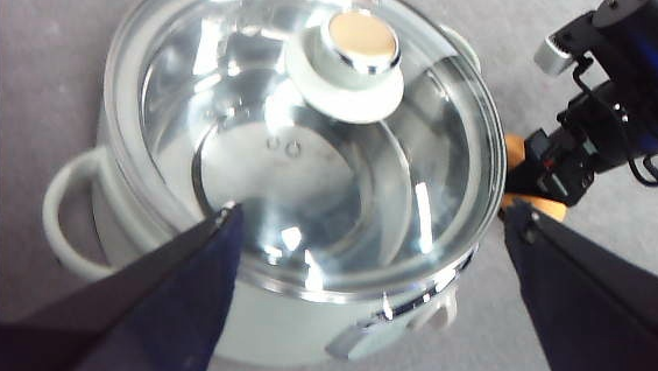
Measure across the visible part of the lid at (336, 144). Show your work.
Real size ≈ 23.3 cm
Endpoints: (123, 24), (484, 228)
Apparent size = √((484 − 123)² + (228 − 24)²) = 415 px
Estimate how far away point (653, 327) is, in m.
0.076
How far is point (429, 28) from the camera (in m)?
0.401
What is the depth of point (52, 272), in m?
0.332
